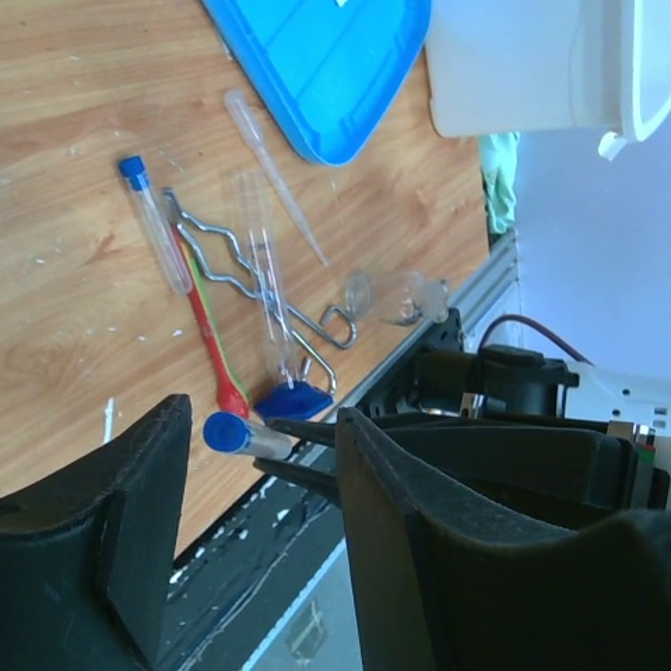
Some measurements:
(1) Approach-axis distance from fingertips to the red-handled spatula seen at (206, 329), please.
Solution: 15.0 centimeters
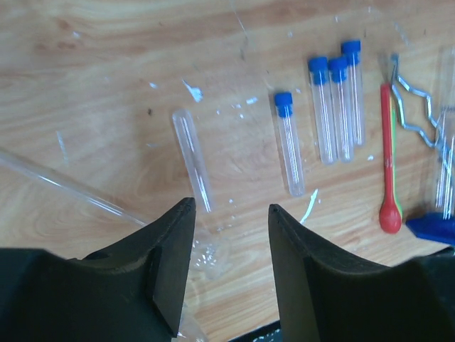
(2) Approach-axis distance from fingertips to the spatula seen at (387, 157), please.
Solution: 9.5 centimeters
